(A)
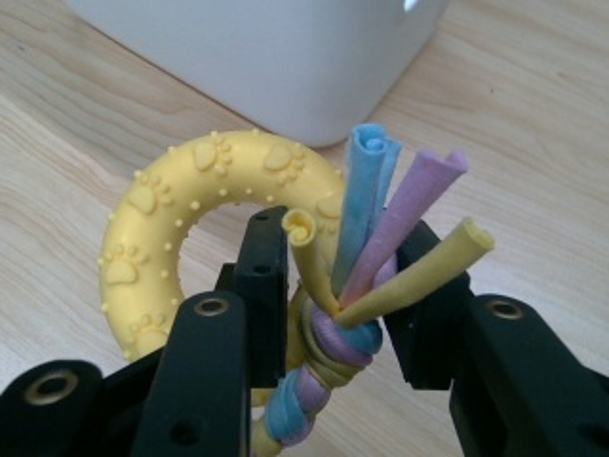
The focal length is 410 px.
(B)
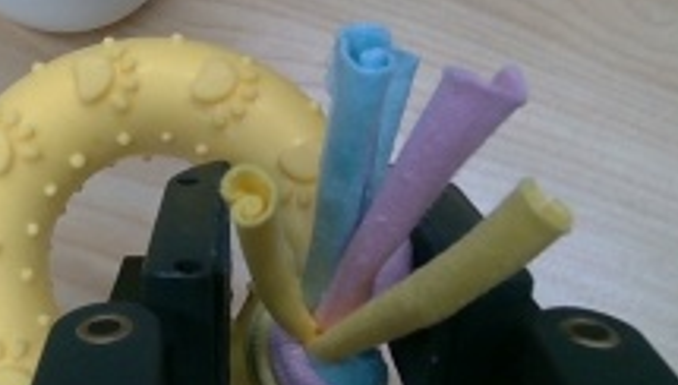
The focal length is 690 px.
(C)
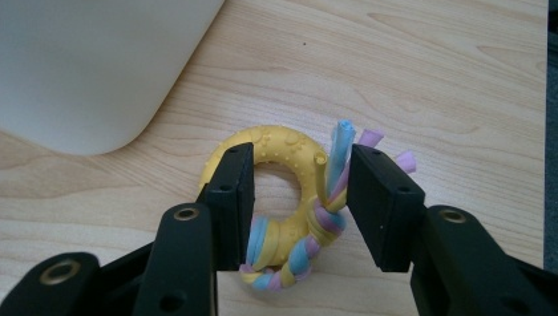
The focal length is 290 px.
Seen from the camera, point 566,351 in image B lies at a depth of seven centimetres.
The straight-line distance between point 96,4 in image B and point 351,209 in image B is thirteen centimetres.
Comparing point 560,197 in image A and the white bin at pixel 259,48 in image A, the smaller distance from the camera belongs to the white bin at pixel 259,48 in image A.
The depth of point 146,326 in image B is seven centimetres.
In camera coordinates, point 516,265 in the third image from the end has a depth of twenty-four centimetres.
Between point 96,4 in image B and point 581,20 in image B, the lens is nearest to point 96,4 in image B.
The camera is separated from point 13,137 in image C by sixteen centimetres.
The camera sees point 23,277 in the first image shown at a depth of twenty-three centimetres.
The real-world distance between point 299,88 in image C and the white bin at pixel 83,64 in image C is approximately eleven centimetres.
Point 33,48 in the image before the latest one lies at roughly nineteen centimetres from the camera.
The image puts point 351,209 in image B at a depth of eight centimetres.
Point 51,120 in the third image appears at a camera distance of eleven centimetres.
